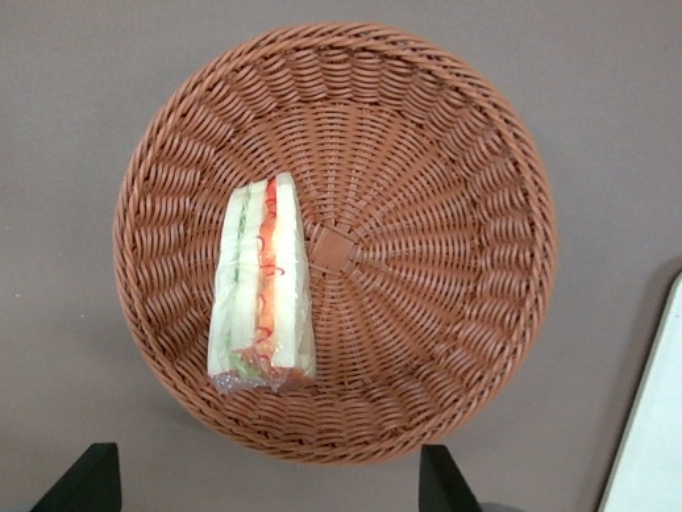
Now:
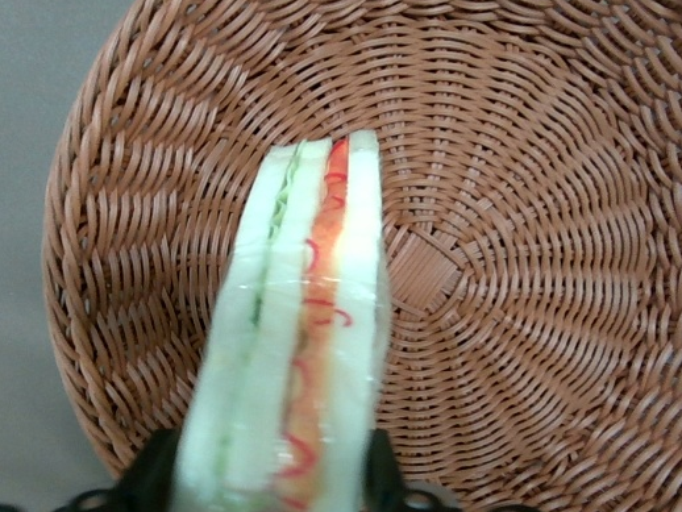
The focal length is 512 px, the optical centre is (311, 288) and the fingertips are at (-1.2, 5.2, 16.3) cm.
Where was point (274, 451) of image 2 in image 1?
[253, 334]
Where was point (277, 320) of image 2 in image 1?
[247, 277]
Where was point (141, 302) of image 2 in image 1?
[171, 290]
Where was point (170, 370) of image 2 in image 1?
[193, 330]
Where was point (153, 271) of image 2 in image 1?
[175, 272]
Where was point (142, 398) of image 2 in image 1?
[179, 345]
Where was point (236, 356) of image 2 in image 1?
[228, 296]
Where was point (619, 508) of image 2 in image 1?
[470, 371]
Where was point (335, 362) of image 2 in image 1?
[278, 291]
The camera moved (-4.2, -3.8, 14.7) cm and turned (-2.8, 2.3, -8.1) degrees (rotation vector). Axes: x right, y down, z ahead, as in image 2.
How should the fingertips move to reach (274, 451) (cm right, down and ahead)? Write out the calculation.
In image 1: (253, 334)
Lens distortion: small
With the camera's turn undone = (253, 334) rotated by (2.8, -2.3, 8.1) degrees = (228, 299)
Disparity in y = 299 − 451 = -152 px
Pixels from centre = 299 − 288 = 11 px
Depth = (focal length × move down − pixels from centre × move ahead) ÷ disparity = (512 × (-3.8) − 11 × 14.7) ÷ (-152) = (-1945.6 − 161.7) ÷ (-152) = -2107.3 ÷ (-152) = 13.9 cm
Right of the camera = (x − centre x) × depth ÷ focal length = (274 − 311) × 13.9 ÷ 512 = -1.0 cm
Down from the camera = (y − centre y) × depth ÷ focal length = (451 − 288) × 13.9 ÷ 512 = 4.4 cm
Offset = (right, down, depth) − fingertips = (-1.0, 4.4, 13.9) − (-1.2, 5.2, 16.3) = (0.2, -0.8, -2.4) cm
If I closed now, would that point be between the fingertips? maybe
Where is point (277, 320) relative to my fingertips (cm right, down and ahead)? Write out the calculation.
In image 1: (247, 277)
Lens distortion: small
With the camera's turn undone = (247, 277) rotated by (2.8, -2.3, 8.1) degrees = (230, 241)
Disparity in y = 241 − 320 = -79 px
Pixels from centre = 241 − 288 = -47 px
Depth = (focal length × move down − pixels from centre × move ahead) ÷ disparity = (512 × (-3.8) − (-47) × 14.7) ÷ (-79) = (-1945.6 − (-690.9)) ÷ (-79) = -1254.7 ÷ (-79) = 15.9 cm
Right of the camera = (x − centre x) × depth ÷ focal length = (277 − 311) × 15.9 ÷ 512 = -1.1 cm
Down from the camera = (y − centre y) × depth ÷ focal length = (320 − 288) × 15.9 ÷ 512 = 1.0 cm
Offset = (right, down, depth) − fingertips = (-1.1, 1.0, 15.9) − (-1.2, 5.2, 16.3) = (0.1, -4.2, -0.4) cm
If I closed now, would that point be between the fingertips? no
